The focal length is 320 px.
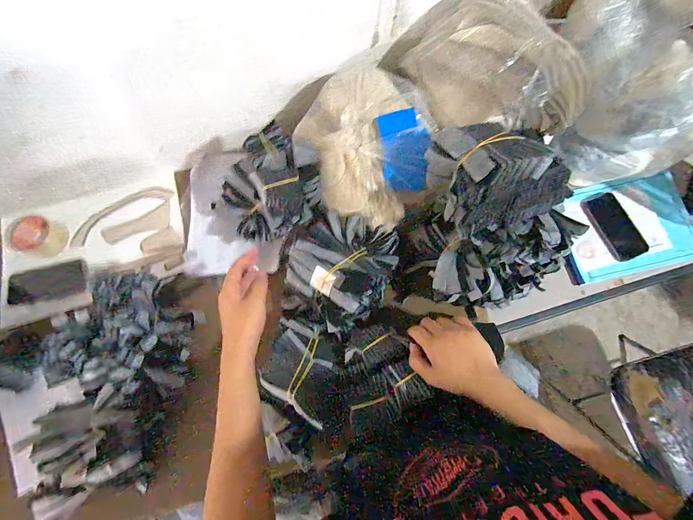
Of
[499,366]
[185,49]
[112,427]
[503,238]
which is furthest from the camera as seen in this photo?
[185,49]

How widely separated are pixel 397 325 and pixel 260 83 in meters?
0.57

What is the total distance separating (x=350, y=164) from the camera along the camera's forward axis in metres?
0.59

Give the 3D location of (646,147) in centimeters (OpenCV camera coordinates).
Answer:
(58.7, -22.0, 63.0)

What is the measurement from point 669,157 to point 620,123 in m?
0.14

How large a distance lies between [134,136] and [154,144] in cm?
4.2

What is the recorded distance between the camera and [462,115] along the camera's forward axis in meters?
0.60

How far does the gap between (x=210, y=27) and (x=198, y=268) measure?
478 millimetres

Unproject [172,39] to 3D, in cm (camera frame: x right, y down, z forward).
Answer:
(-34.1, -43.2, 63.0)

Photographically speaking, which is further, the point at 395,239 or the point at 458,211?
the point at 395,239

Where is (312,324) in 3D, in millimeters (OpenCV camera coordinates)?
(-65, 122, 604)

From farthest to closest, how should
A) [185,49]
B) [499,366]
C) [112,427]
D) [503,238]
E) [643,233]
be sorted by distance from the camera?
1. [643,233]
2. [185,49]
3. [112,427]
4. [503,238]
5. [499,366]

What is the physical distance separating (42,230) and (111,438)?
0.51 m

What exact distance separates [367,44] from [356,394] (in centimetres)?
64.2

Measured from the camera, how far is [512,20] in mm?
519

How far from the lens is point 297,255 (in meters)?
0.60

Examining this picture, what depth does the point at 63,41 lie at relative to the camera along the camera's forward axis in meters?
0.58

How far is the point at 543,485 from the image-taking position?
0.28 m

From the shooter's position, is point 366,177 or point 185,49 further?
point 185,49

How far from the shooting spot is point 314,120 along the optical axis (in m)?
0.64

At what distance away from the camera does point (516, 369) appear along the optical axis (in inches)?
18.80

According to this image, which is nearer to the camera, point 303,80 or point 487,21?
point 487,21

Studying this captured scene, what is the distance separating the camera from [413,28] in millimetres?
646
